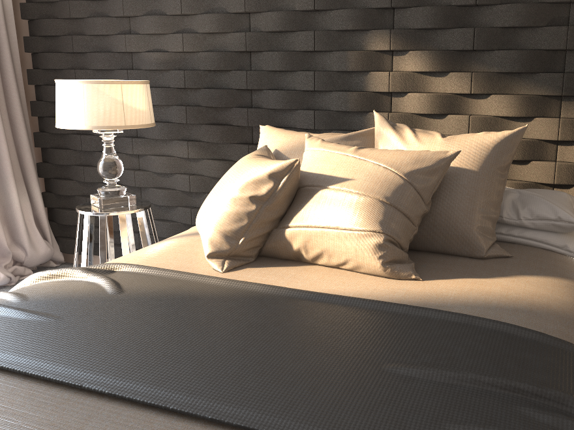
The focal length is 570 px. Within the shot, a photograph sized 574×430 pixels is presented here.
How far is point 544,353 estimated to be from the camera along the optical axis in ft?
4.33

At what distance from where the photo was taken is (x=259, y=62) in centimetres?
309

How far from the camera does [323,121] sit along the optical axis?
2.97 m

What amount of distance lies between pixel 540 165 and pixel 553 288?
939 mm

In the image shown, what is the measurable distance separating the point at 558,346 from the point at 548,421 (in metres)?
0.34

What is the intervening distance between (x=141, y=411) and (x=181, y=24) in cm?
255

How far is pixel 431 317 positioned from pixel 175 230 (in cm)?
233

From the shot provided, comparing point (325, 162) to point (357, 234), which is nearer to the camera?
point (357, 234)

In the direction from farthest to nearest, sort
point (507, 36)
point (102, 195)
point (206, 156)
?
point (206, 156) > point (102, 195) > point (507, 36)

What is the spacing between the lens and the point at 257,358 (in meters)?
1.32

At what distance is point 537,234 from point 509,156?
335mm

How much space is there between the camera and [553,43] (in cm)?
240

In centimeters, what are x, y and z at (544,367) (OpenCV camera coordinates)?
(59, 35, 126)

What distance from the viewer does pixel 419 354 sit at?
4.28ft

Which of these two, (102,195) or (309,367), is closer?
(309,367)

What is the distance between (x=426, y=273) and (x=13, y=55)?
315 cm

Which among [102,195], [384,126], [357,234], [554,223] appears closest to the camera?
[357,234]

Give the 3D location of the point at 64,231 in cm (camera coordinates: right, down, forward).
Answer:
(-148, 11, 402)

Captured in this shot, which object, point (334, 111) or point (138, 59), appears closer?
point (334, 111)

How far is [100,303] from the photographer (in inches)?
66.1

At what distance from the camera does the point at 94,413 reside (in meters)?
1.21

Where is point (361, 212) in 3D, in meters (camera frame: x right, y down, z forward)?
(0.24, -0.01, 1.87)

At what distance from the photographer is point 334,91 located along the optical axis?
2.92m
